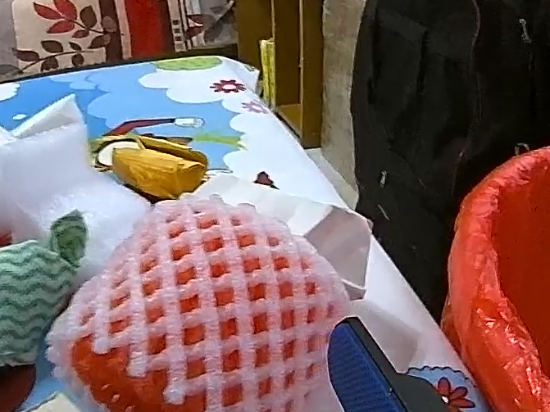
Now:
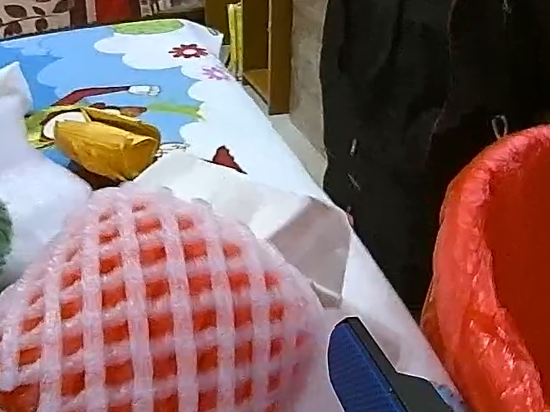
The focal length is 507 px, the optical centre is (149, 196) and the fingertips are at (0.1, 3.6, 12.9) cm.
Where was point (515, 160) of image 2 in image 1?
[523, 177]
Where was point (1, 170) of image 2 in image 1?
[70, 189]
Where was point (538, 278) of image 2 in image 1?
out of view
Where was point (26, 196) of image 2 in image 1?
[93, 211]
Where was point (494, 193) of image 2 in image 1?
[503, 206]
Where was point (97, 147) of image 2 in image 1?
[153, 171]
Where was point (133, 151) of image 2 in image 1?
[184, 175]
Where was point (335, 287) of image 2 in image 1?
[358, 280]
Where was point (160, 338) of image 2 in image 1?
[223, 306]
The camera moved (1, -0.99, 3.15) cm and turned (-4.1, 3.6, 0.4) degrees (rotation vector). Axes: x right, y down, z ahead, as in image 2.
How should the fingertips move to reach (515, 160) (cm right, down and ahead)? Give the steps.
In image 1: (523, 177)
Lens distortion: too large to triangulate
Depth ~ 19.6 cm
Right of the camera ~ 17.6 cm
Down from the camera ~ -1.7 cm
From the fingertips = (right, down, depth) - fingertips = (17.6, -1.7, 19.6) - (0.1, 3.6, 12.9) = (17.5, -5.3, 6.7) cm
Would the fingertips close on that exact spot? no
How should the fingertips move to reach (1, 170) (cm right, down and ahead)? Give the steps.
In image 1: (70, 189)
Lens distortion: too large to triangulate
Depth ~ 21.7 cm
Right of the camera ~ -6.6 cm
Down from the camera ~ -1.1 cm
From the fingertips = (right, down, depth) - fingertips = (-6.6, -1.1, 21.7) - (0.1, 3.6, 12.9) = (-6.7, -4.7, 8.8) cm
Would the fingertips close on that exact spot? no
